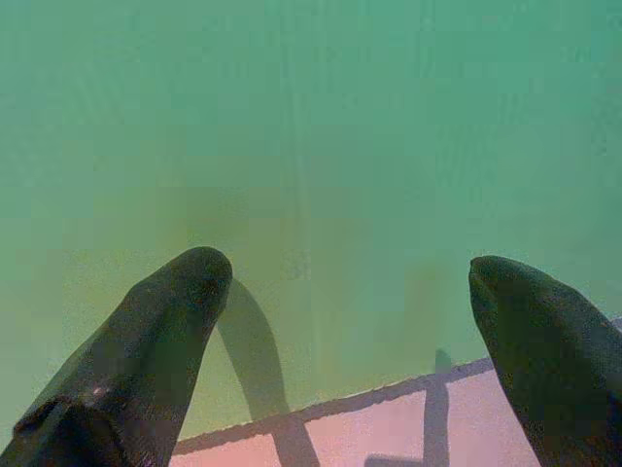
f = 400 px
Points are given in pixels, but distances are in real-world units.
How far are the spot at (327,425) and the spot at (509,115) from each other? Round it.
17 centimetres
How far back from the lens is the spot at (195,354)? Round it.
8 centimetres
Tell me: the spot at (387,435) or the spot at (509,115), which is nearer the camera?
the spot at (509,115)
Find the distance between the spot at (69,400) and the camera. Round it.
6 centimetres
The spot at (312,257) is less than 20 centimetres from camera, true?
yes
